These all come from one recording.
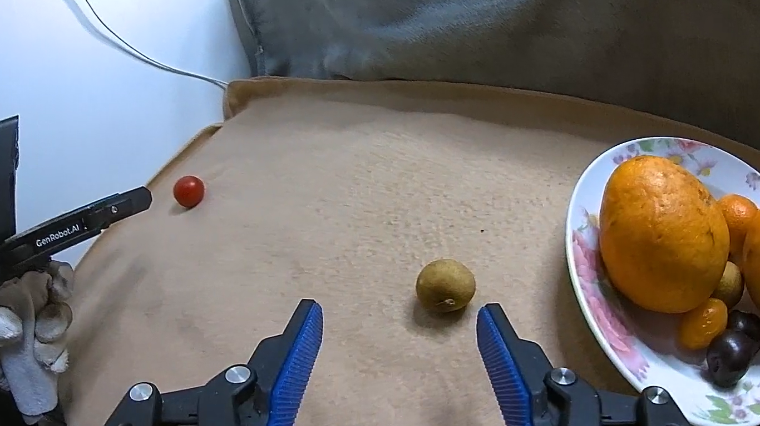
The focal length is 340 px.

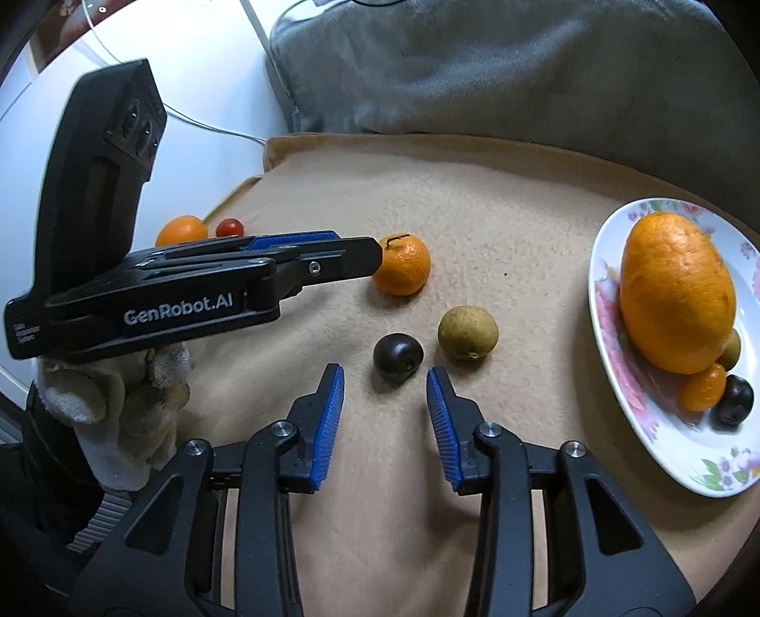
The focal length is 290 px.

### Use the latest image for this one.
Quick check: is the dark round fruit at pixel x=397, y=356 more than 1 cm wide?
Yes.

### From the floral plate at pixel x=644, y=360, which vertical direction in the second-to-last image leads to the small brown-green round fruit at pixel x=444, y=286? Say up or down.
Up.

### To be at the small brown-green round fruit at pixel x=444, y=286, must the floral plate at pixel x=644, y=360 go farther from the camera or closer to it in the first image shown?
Farther.

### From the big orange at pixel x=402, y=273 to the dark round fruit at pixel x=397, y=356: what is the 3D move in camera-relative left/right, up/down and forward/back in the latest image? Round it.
Left 0 cm; down 4 cm; back 2 cm.

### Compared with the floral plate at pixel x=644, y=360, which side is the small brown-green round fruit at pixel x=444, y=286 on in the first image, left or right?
Left.

